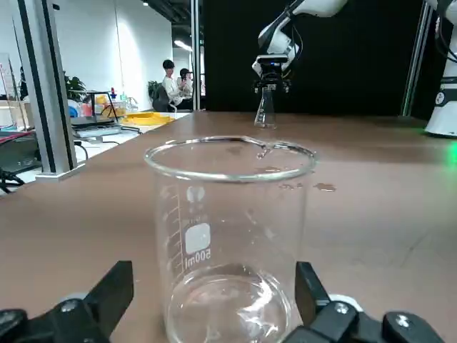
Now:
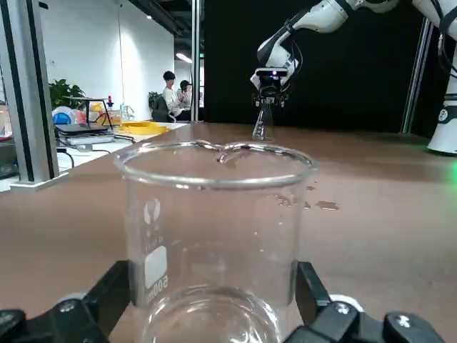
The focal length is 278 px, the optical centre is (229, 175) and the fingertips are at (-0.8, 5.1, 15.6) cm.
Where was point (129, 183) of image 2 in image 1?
[156, 178]
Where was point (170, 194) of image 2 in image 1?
[192, 187]
